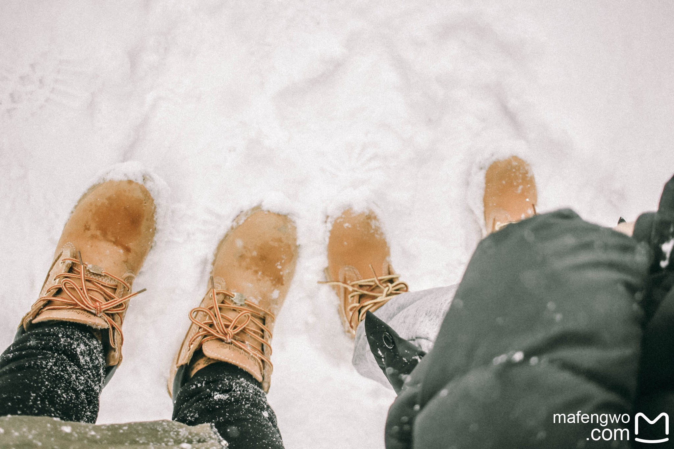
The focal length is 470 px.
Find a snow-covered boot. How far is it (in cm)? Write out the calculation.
Location: (98, 262)
Edges: (78, 322), (128, 180)
Apparent size = √((128 − 78)² + (322 − 180)²) = 151 px
Real size ≈ 18.7 cm
Depth = focal length × real size / apparent size = 470 × 18.7 / 151 = 58.2 cm
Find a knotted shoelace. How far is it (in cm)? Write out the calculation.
Location: (87, 298)
Edges: (57, 274), (122, 313)
Apparent size = √((122 − 57)² + (313 − 274)²) = 76 px
Real size ≈ 8.8 cm
Depth = focal length × real size / apparent size = 470 × 8.8 / 76 = 54.4 cm
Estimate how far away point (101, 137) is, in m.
0.61
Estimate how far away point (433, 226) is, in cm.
65.2
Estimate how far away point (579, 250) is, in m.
0.27
